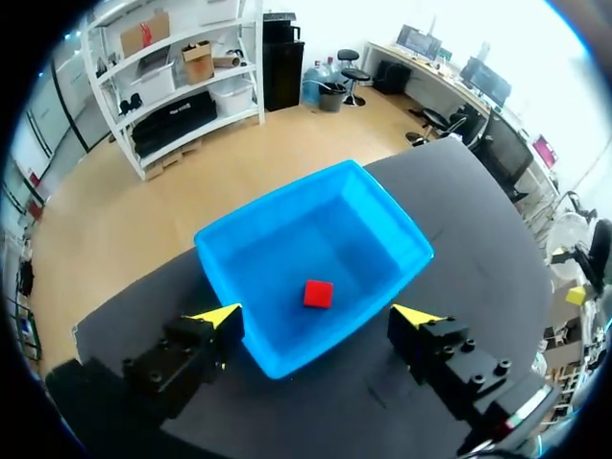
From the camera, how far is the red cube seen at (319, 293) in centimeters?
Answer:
Roughly 21.5 centimetres
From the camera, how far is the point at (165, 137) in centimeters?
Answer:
Roughly 112.5 centimetres
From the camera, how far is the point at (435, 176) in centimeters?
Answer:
Roughly 37.6 centimetres
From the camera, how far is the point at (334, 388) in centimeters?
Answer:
Roughly 19.0 centimetres
